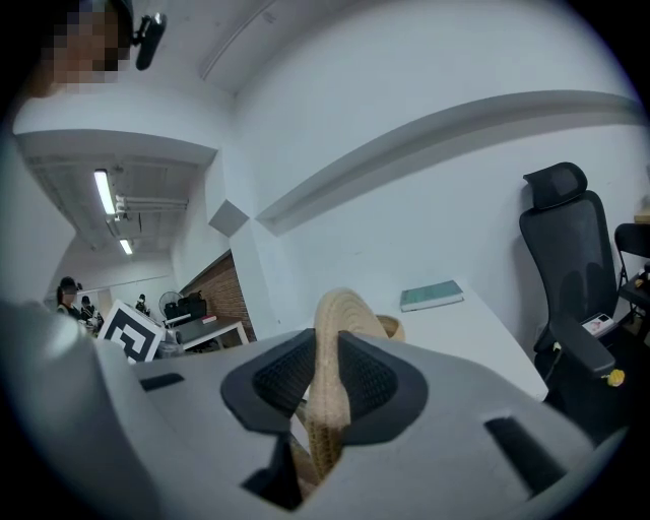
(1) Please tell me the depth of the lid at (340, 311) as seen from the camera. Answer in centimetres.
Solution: 12 cm
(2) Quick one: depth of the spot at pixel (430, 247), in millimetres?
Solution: 635 mm
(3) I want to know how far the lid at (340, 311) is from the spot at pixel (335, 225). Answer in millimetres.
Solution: 781 mm
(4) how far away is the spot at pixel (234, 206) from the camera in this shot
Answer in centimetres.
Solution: 92 cm
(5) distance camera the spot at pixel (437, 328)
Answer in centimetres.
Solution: 38 cm
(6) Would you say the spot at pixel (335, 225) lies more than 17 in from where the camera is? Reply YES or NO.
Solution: YES
